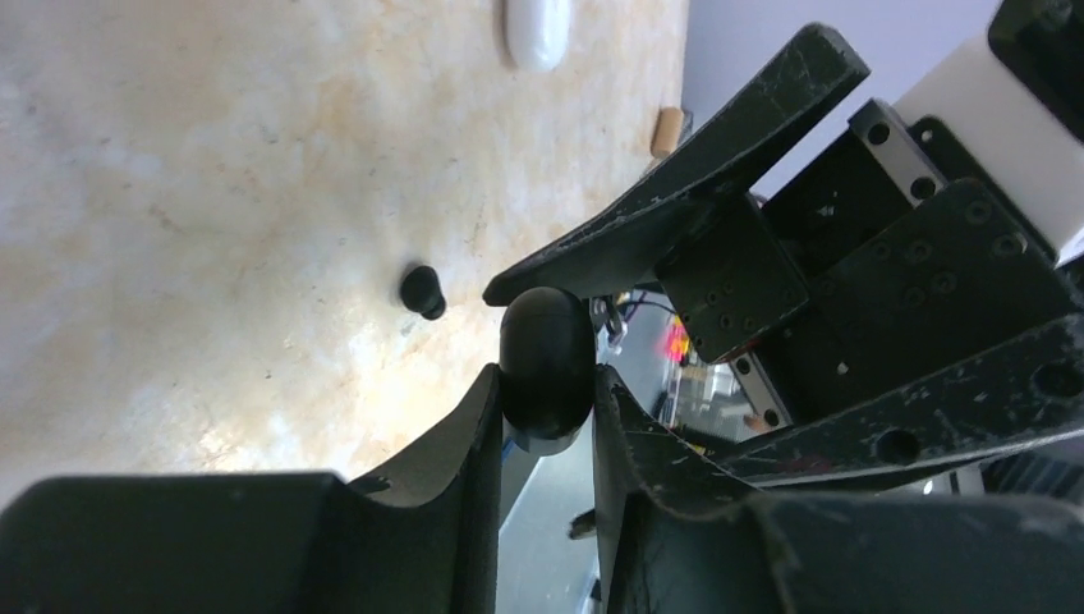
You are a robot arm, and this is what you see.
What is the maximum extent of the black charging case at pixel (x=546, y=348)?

About 4.2 cm.

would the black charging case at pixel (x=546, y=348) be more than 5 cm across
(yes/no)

No.

